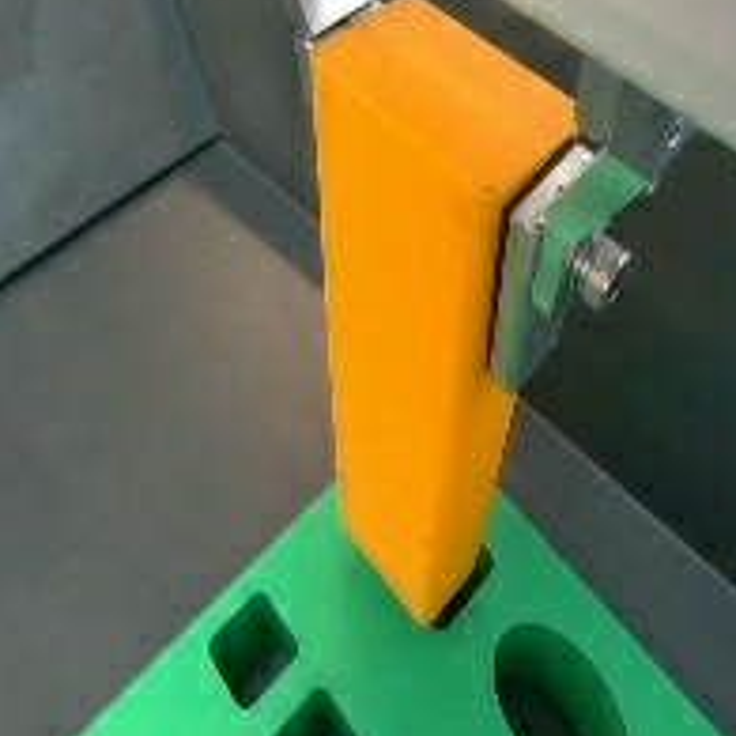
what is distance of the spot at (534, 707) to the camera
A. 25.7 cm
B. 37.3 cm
A
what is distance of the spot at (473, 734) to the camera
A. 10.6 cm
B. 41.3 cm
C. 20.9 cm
C
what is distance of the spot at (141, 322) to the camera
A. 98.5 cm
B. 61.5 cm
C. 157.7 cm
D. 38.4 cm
D
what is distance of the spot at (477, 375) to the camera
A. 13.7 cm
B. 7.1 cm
A
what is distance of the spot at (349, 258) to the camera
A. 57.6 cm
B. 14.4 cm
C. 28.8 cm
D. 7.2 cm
B
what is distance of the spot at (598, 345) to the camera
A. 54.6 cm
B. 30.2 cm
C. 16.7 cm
B
